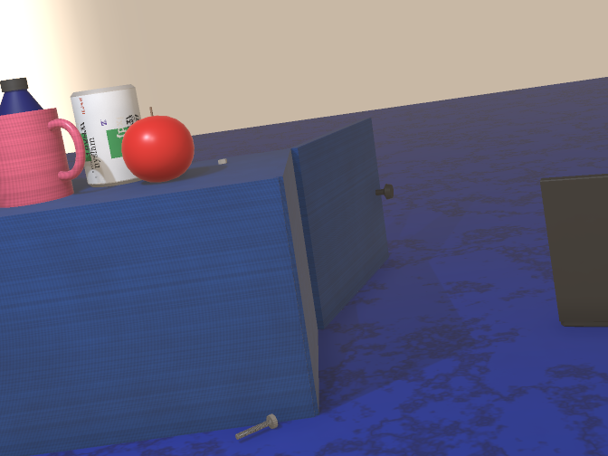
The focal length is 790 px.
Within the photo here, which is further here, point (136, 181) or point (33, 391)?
point (136, 181)

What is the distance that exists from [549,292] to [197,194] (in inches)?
22.36

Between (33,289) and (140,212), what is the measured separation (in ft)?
0.447

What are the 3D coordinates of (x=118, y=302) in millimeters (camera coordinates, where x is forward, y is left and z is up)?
(805, 187, -75)

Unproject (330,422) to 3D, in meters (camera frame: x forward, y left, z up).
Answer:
(0.809, -0.027, -0.199)

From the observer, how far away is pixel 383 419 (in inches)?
31.47

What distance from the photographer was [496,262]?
129.4 centimetres

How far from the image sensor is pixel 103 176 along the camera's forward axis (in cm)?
90.8

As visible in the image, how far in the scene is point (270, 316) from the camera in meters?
0.806

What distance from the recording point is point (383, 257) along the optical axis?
1384mm

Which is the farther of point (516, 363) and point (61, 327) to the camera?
point (516, 363)

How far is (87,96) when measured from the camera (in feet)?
2.920

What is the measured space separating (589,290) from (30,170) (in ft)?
2.125

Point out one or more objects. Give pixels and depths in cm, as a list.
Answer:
- bolt (269, 422): 81.2 cm
- mug (30, 156): 84.5 cm
- can (106, 131): 89.7 cm

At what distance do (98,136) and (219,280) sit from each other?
0.774 feet

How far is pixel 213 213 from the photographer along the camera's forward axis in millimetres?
786

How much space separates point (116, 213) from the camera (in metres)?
0.787
